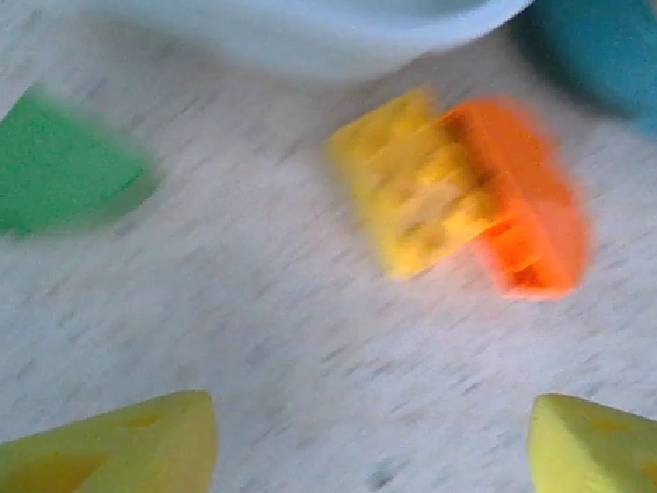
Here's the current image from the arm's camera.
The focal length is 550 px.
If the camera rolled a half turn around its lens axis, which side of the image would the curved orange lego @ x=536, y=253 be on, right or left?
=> left
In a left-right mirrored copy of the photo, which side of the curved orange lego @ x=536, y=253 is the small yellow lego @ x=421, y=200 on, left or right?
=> right
